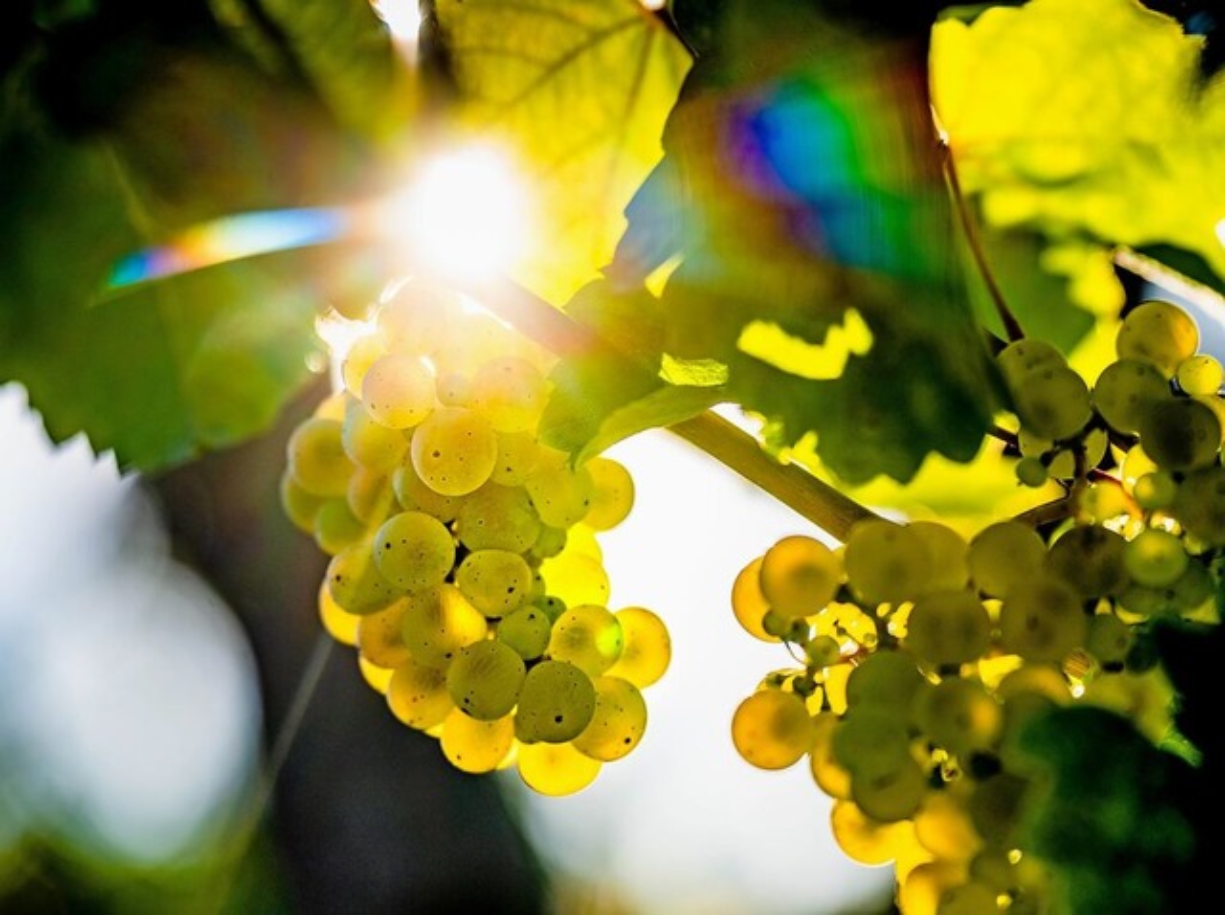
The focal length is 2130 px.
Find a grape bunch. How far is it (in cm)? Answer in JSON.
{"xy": [471, 546], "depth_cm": 37.8}
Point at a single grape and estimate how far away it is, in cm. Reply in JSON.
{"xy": [454, 450], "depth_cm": 36.7}
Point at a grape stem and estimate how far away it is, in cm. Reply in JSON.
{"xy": [695, 427], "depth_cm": 36.7}
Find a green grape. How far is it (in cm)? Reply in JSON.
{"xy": [948, 628], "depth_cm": 33.3}
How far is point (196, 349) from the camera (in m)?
0.397
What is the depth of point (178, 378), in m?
0.398
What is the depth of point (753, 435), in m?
0.365
